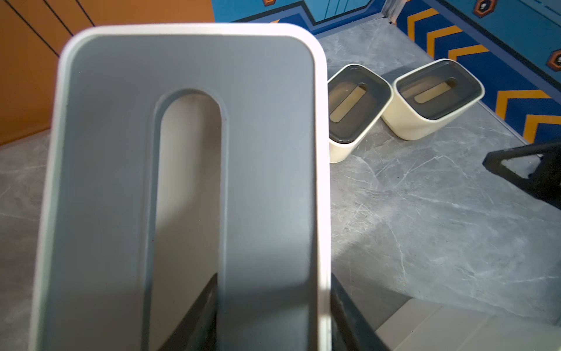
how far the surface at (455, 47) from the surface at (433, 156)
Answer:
365 millimetres.
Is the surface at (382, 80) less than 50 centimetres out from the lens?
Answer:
Yes.
